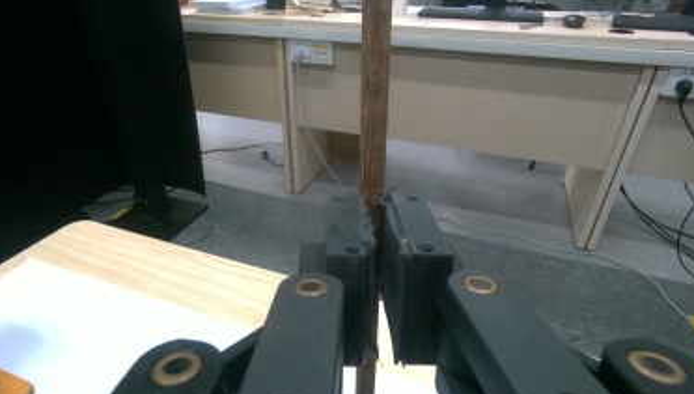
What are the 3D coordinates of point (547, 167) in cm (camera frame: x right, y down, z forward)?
(102.8, -15.4, 211.0)

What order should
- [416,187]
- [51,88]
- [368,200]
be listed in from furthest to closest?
[416,187] → [51,88] → [368,200]

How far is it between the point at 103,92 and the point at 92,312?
125.2 centimetres

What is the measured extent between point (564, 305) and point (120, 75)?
1.603 metres

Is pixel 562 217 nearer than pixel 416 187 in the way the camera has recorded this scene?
Yes

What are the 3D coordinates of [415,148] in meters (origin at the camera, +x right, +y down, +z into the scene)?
(0.381, -0.273, 2.295)

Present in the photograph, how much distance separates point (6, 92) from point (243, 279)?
1128mm

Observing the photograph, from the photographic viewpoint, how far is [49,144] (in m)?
1.253

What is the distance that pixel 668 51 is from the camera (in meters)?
1.131

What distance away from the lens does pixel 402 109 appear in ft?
4.934

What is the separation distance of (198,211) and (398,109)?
0.916 meters

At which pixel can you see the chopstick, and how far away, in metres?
(374,90), 0.077 metres

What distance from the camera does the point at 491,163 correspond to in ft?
7.056

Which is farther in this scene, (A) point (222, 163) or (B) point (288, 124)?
(A) point (222, 163)

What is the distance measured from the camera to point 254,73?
1641mm

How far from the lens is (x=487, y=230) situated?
5.357ft

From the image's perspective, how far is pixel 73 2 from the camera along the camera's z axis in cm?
121.3

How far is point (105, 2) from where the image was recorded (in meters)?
1.186
